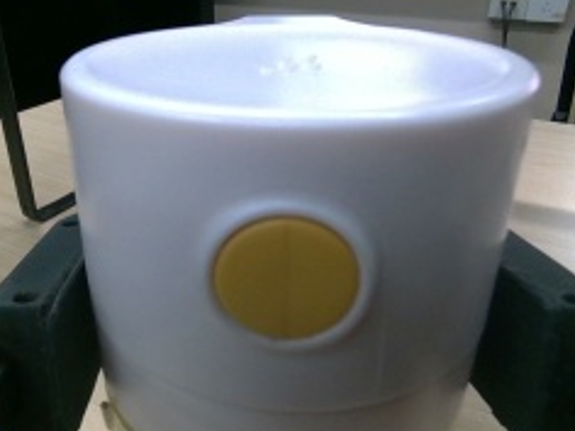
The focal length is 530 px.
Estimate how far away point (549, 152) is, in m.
0.400
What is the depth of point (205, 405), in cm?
6.6
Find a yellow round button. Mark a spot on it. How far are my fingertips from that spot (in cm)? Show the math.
Where the fingertips would meet: at (269, 240), depth ≈ 11.2 cm
Yellow round button: at (283, 261), depth ≈ 5.5 cm
Forward = object depth - fingertip depth = 5.5 - 11.2 = -5.7 cm
Right of the fingertips ≈ -0.3 cm
Down from the fingertips ≈ -0.1 cm
Distance = √(forward² + right² + down²) = √((-5.7)² + (-0.3)² + (-0.1)²) = 5.7 cm
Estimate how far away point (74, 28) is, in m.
1.524
